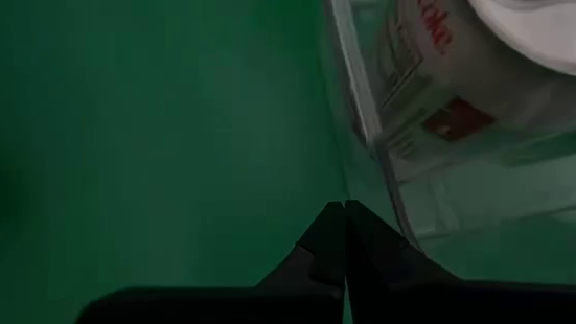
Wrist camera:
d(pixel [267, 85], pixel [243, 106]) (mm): 18
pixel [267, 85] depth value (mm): 193
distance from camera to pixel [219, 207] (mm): 181
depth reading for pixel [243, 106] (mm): 190
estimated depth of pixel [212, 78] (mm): 193
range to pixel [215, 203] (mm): 181
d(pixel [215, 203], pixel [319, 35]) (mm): 113
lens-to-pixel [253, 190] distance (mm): 182
